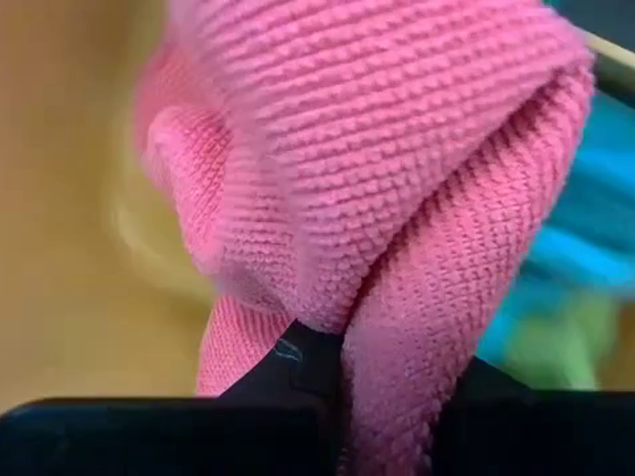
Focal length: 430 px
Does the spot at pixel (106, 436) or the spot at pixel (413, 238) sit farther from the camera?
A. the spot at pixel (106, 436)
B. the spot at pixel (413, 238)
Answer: B.
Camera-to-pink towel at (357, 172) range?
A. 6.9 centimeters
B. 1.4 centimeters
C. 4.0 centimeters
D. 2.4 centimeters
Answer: A.
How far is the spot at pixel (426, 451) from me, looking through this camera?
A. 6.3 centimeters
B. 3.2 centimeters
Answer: A.
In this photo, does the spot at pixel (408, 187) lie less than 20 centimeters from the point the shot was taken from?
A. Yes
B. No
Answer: A.
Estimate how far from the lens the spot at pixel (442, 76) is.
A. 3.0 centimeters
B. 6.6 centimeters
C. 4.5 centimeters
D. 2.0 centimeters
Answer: B.
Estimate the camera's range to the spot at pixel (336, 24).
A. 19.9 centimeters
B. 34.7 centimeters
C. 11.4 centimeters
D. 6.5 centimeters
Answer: D.
